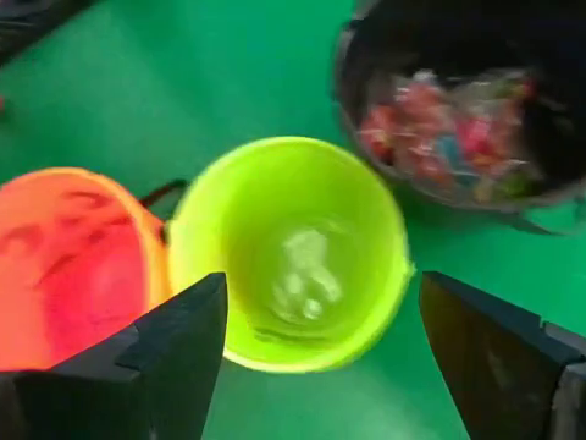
- 3D distance between the black bucket located at (495,99) and the green bucket located at (292,256): 8.2 inches
- the black bucket located at (495,99) depth estimate: 12.1 inches
- range point (59,258) to point (556,47): 16.8 inches
- nearer to lens (point (103,423) / point (272,212)): point (103,423)
- greater camera distance (the green bucket located at (292,256), point (138,27)): point (138,27)
